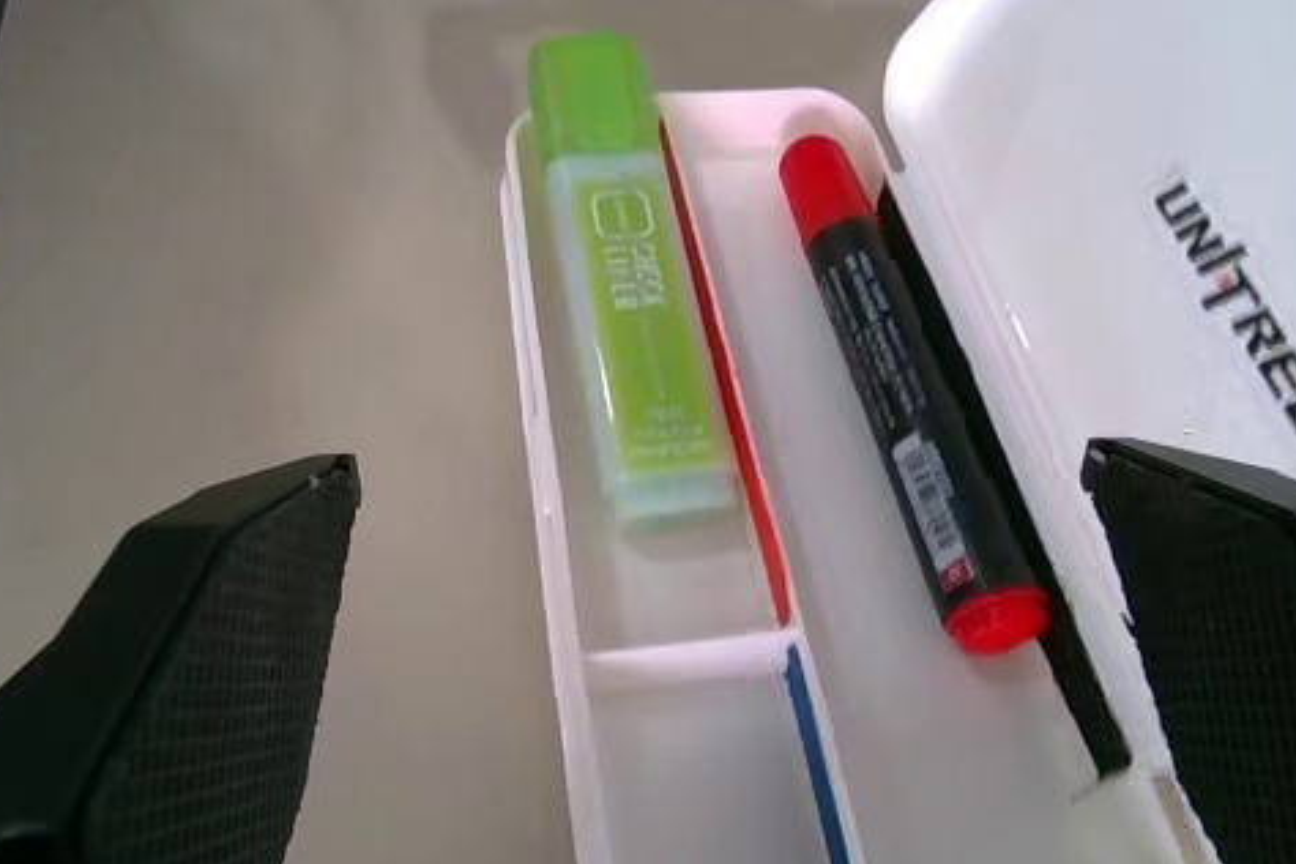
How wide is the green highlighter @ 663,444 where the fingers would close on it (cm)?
Around 2.4 cm, I'd say.
